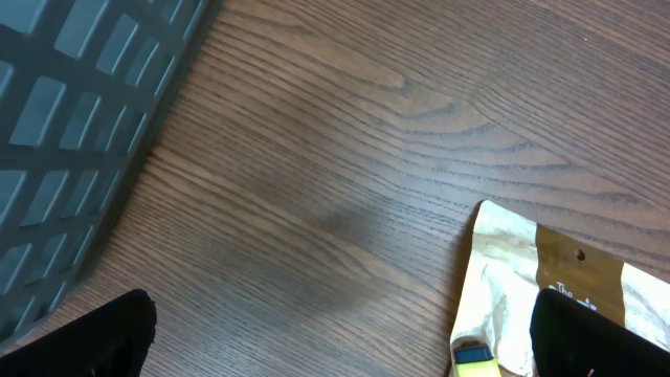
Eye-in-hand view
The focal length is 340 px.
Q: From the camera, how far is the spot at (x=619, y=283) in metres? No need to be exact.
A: 0.23
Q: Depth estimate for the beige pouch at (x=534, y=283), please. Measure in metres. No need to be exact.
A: 0.22
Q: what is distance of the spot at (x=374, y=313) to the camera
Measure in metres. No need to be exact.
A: 0.24
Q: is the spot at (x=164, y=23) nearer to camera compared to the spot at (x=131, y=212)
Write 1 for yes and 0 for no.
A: 1
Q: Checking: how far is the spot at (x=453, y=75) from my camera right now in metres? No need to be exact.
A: 0.24
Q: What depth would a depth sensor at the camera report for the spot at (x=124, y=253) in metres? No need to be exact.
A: 0.24
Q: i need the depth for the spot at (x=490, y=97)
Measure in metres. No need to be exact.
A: 0.24
